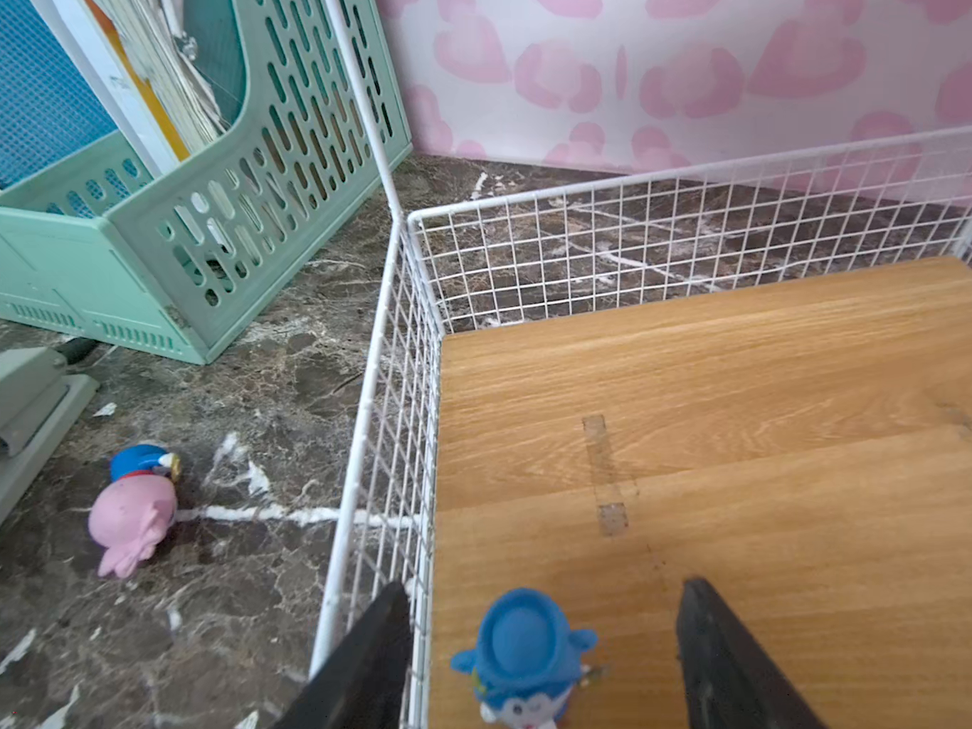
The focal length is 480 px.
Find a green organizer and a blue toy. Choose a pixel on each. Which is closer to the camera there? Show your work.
Green organizer: at (175, 276), depth ~ 25.1 cm
Blue toy: at (526, 662), depth ~ 11.9 cm
Depths: 11.9 < 25.1
Answer: blue toy
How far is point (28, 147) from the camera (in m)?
0.27
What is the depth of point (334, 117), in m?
0.34
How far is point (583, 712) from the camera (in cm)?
14.6
